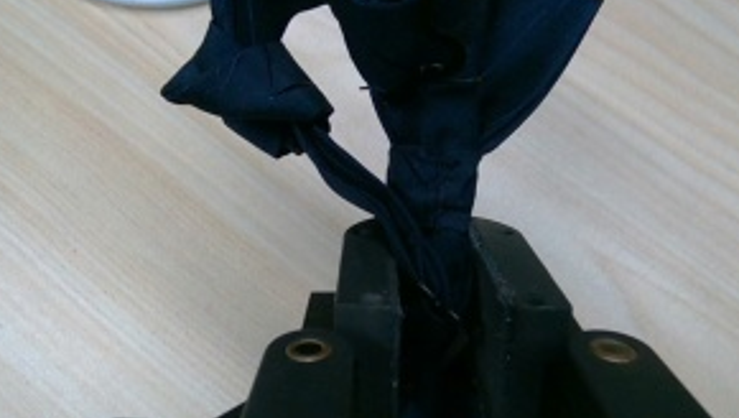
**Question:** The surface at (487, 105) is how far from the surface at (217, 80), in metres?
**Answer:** Approx. 0.045m.

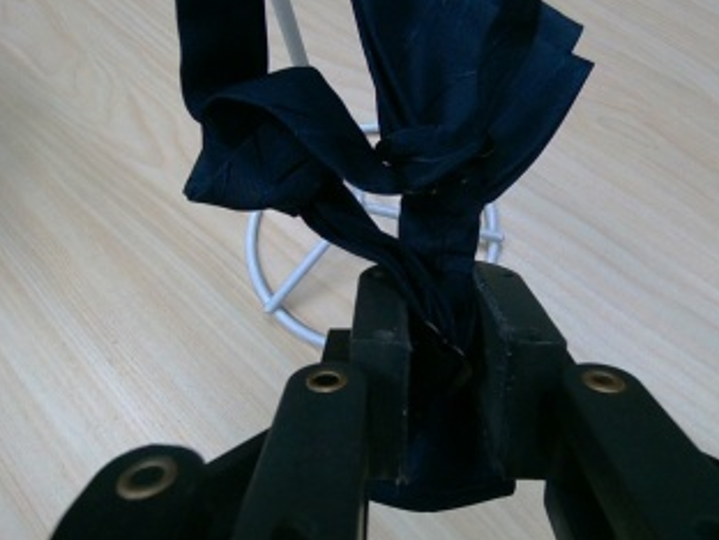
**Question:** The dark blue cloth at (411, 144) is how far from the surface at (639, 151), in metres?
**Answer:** Approx. 0.237m.

